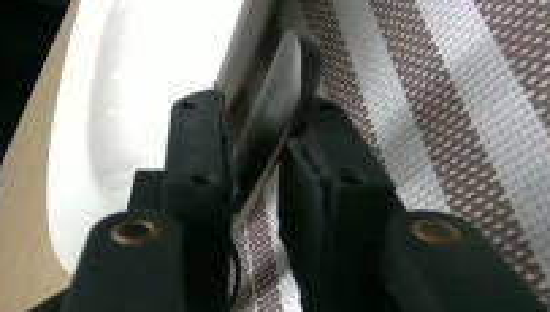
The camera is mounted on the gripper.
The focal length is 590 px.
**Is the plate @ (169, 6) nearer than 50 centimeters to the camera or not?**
Yes.

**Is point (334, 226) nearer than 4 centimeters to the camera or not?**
No.

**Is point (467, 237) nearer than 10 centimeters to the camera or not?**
Yes.

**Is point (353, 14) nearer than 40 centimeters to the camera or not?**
Yes.

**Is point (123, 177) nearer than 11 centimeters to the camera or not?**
No.

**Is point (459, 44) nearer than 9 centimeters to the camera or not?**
No.

